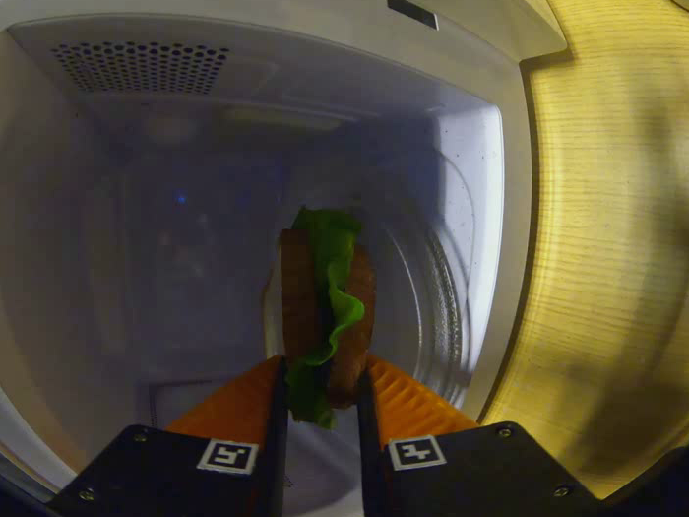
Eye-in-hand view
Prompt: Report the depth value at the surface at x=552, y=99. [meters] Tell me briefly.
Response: The distance between the lens and the surface at x=552, y=99 is 0.117 m.

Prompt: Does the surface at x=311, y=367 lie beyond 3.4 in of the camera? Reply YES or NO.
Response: YES

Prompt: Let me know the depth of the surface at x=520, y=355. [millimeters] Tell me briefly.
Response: The range from the camera to the surface at x=520, y=355 is 157 mm.

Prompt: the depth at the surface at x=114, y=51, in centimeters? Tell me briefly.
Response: Measured from the camera, the surface at x=114, y=51 is 4.5 cm away.

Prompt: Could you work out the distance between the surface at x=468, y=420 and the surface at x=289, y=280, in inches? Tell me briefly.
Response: distance from the surface at x=468, y=420 to the surface at x=289, y=280 is roughly 3.4 in

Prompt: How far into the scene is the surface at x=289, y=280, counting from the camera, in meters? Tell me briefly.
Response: From where the picture was taken, the surface at x=289, y=280 is about 0.118 m away.

